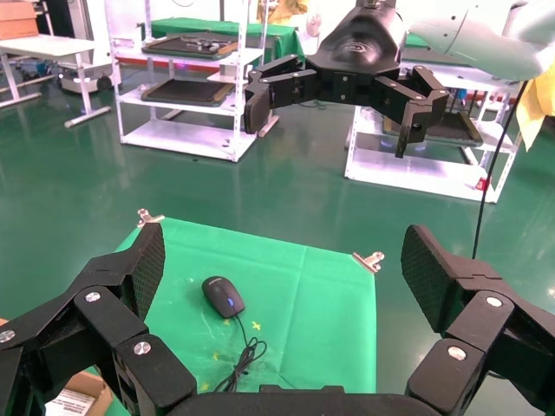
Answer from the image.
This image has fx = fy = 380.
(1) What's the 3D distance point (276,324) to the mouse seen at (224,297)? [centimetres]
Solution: roughly 10.7 centimeters
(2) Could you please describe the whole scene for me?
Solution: A black gripper's jaws frame a table covered with a green cloth, on which a dark computer mouse and its bundled cable are lying. Another black robotic gripper on a white arm hangs above. Behind are white shelves holding dark trays, a white table and a shiny green floor.
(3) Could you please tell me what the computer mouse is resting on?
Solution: A green cloth
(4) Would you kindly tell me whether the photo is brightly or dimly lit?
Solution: Brightly lit
